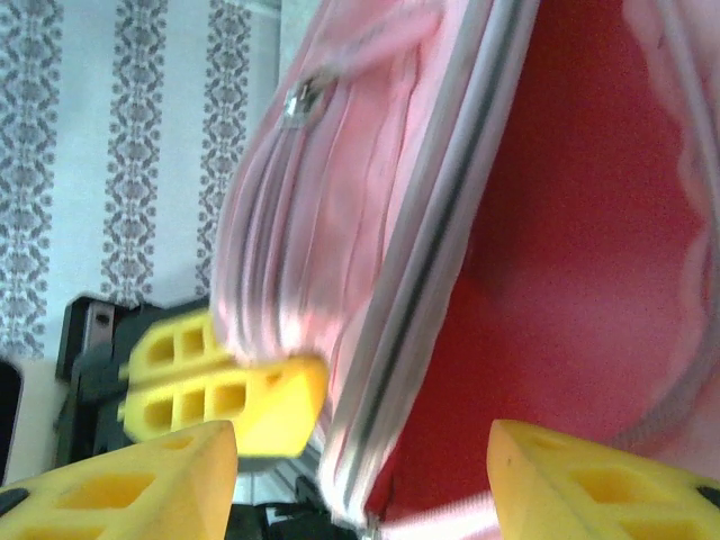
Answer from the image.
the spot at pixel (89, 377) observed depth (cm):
15.2
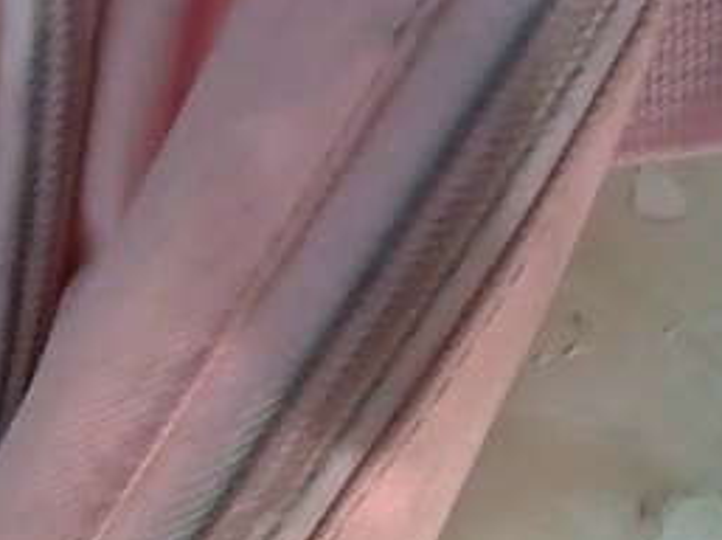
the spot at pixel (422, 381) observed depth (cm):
10.5
